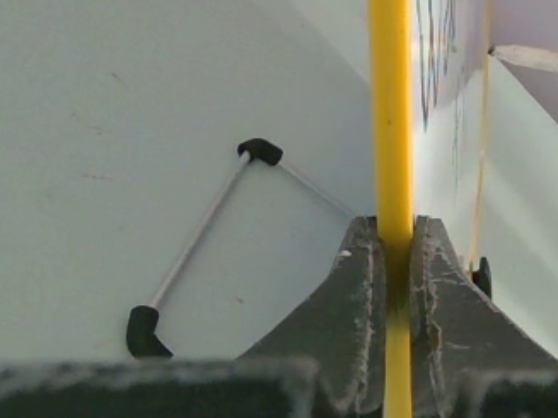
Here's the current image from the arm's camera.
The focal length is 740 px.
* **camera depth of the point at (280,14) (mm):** 518
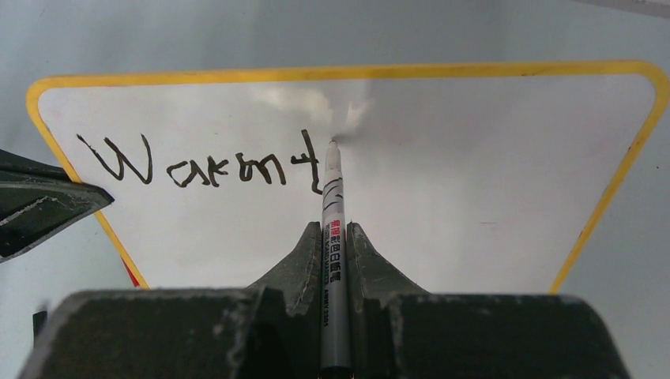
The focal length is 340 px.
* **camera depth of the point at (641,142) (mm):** 192
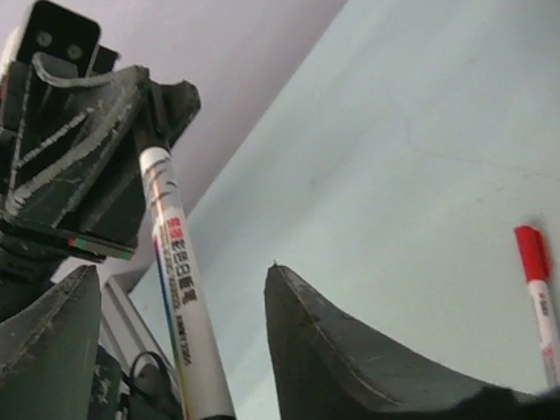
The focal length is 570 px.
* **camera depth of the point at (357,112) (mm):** 599
